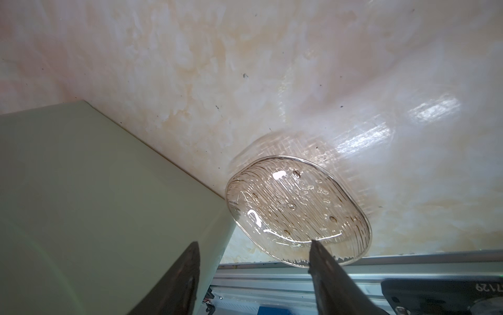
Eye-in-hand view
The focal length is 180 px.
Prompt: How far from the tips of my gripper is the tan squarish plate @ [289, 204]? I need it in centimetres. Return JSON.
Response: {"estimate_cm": 11.8}

